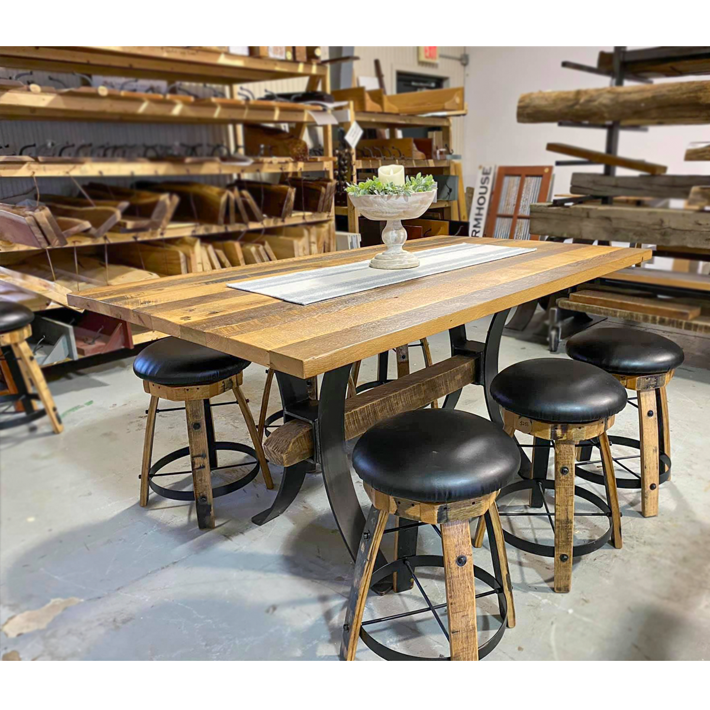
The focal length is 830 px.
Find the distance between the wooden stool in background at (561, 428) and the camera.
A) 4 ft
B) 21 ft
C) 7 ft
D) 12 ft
C
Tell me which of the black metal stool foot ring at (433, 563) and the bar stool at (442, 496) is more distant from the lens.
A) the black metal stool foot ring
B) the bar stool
A
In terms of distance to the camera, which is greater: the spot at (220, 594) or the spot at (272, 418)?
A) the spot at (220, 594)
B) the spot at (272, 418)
B
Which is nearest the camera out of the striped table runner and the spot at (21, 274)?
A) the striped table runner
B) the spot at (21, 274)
B
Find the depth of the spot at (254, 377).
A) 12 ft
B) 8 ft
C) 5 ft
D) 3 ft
B
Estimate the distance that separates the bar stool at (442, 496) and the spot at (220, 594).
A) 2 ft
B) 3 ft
A
